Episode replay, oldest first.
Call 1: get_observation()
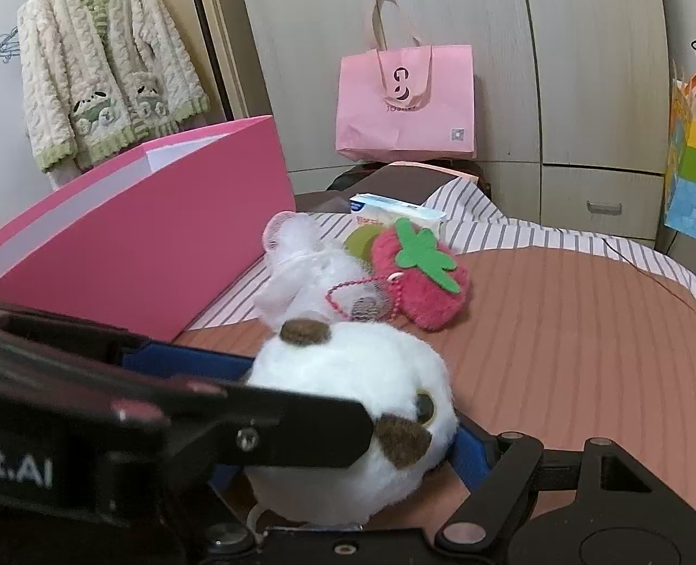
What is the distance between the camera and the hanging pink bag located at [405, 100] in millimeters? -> Around 831 mm.
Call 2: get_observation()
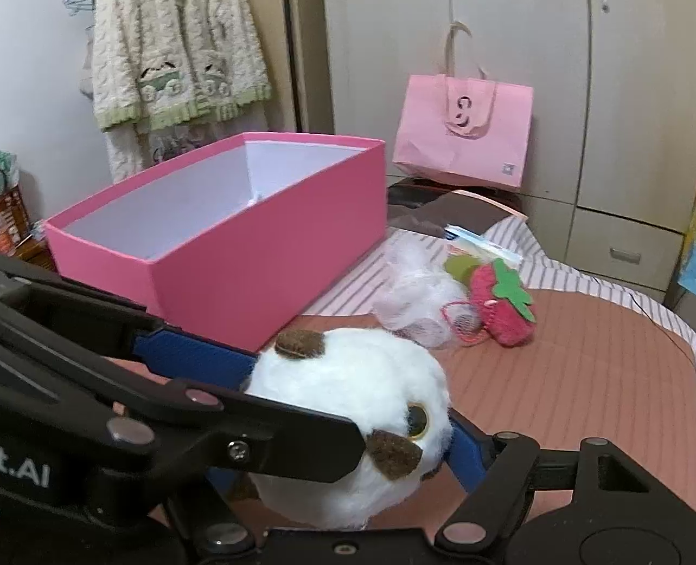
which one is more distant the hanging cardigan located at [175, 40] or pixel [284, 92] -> Pixel [284, 92].
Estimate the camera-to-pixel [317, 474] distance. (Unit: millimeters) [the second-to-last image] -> Around 100 mm.
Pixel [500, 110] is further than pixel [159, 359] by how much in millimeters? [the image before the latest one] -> Around 741 mm.
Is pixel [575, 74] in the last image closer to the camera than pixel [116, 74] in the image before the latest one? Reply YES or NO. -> YES.
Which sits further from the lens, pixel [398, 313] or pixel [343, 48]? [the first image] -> Pixel [343, 48].
